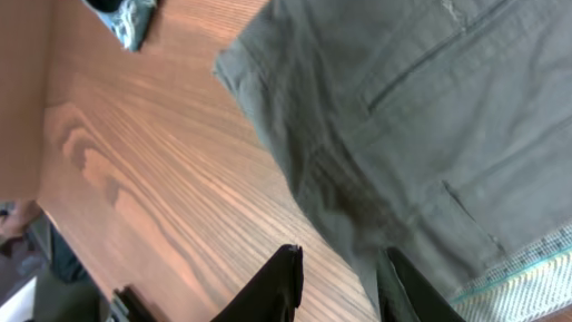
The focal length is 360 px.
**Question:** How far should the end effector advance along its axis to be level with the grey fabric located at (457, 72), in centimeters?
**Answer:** Around 14.4 cm forward.

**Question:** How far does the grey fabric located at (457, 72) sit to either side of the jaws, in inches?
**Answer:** That's 2.8 in to the right.

